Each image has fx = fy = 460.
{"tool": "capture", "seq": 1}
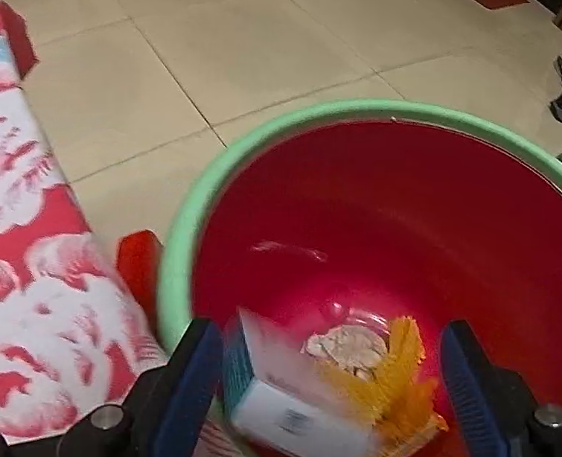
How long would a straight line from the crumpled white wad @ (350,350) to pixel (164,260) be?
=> ~25.4 cm
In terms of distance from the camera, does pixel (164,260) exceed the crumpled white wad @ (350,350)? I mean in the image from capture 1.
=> no
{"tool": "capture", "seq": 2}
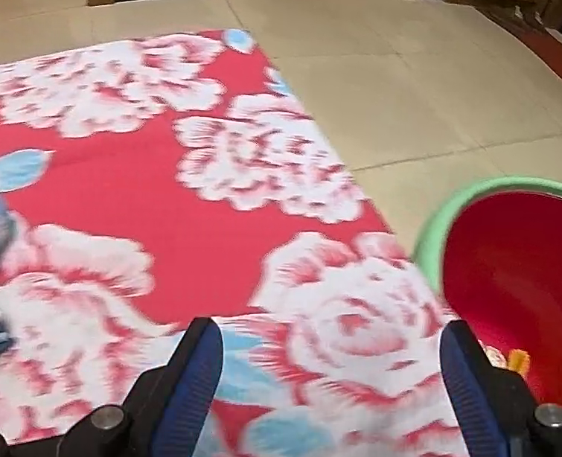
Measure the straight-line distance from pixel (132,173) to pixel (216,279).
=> ~7.9 cm
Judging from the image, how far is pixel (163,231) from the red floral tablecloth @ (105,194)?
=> ~4.0 cm
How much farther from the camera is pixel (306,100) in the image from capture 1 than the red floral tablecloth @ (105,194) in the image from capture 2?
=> 83.7 cm
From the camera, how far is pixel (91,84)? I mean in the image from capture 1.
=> ~98.0 cm
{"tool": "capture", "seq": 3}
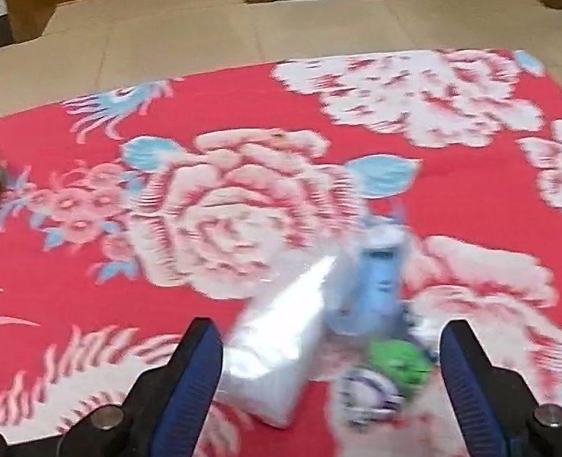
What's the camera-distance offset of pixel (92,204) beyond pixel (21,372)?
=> ~5.7 cm
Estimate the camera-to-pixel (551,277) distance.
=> ~19.6 cm
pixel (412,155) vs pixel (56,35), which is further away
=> pixel (56,35)
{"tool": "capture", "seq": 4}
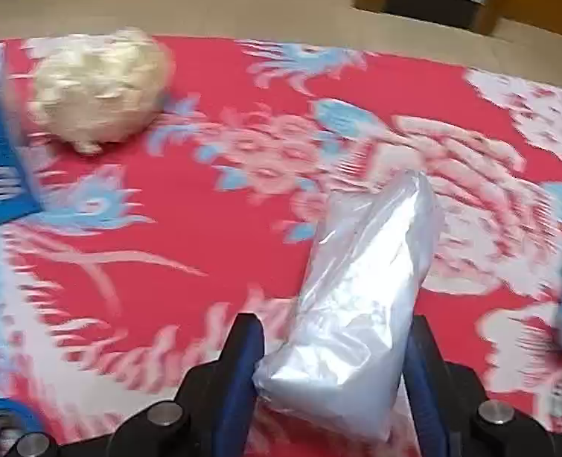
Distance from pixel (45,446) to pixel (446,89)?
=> ~26.7 cm
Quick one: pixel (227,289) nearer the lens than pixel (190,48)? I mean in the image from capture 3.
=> yes
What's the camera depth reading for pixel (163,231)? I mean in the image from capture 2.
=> ~21.9 cm
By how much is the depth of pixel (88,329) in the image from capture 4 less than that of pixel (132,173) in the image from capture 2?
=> 8.7 cm
